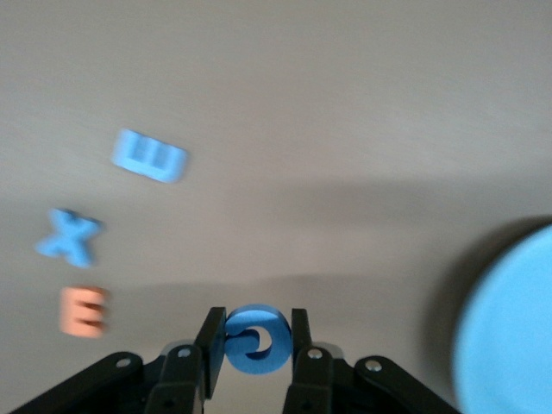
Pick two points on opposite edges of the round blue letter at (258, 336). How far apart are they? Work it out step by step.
Actual span ≈ 3.1 cm
Opposite edges: (258, 304), (258, 374)
Apparent span = 374 − 304 = 70 px
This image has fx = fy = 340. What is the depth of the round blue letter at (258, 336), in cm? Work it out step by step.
Distance from the camera = focal length × actual span / apparent span = 340 × 3.1 / 70 = 15.1 cm
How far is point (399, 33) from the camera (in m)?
0.220
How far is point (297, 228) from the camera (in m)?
0.229
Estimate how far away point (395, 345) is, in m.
0.243
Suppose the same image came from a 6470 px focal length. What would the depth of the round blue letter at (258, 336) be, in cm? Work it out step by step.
Distance from the camera = focal length × actual span / apparent span = 6470 × 3.1 / 70 = 286.5 cm
